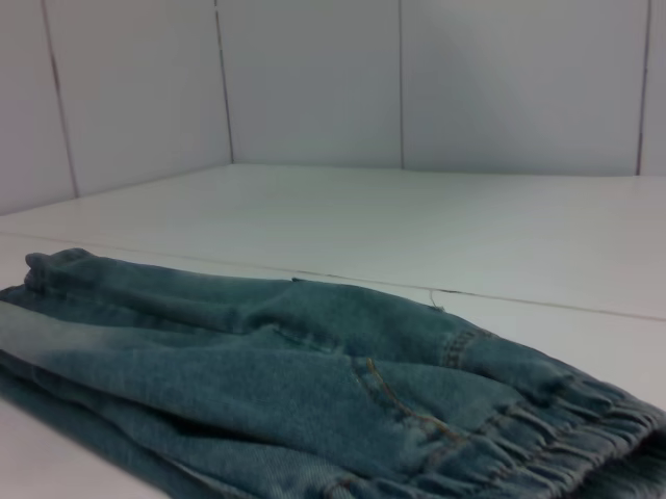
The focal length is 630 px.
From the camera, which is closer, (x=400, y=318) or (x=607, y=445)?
(x=607, y=445)

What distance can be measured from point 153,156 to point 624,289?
847 millimetres

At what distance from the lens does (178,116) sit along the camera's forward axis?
1.146 meters

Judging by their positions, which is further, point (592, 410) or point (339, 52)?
point (339, 52)

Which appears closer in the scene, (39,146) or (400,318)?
(400,318)

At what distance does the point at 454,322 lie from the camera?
0.361 m

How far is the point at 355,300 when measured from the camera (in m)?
0.396

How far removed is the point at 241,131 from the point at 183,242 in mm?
582

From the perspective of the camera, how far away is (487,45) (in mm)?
1002

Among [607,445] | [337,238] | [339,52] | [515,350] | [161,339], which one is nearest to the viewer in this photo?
[607,445]

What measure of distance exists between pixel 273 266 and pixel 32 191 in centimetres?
52.1

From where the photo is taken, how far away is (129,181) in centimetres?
108.0

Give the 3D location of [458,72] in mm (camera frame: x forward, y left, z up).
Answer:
(1034, -194, 293)

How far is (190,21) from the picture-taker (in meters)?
1.138

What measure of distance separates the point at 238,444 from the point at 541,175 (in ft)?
2.768

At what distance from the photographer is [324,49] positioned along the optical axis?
3.714 ft

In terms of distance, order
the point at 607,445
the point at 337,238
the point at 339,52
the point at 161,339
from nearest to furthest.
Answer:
the point at 607,445 → the point at 161,339 → the point at 337,238 → the point at 339,52

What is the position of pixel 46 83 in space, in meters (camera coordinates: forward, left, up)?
(0.933, 0.430, 0.246)

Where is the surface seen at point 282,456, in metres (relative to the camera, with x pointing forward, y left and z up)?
(0.283, 0.026, -0.092)

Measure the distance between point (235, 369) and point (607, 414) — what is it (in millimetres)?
181

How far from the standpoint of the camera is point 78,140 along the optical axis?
990 millimetres

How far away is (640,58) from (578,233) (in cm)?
39.0

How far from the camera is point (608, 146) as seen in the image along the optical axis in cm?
96.3
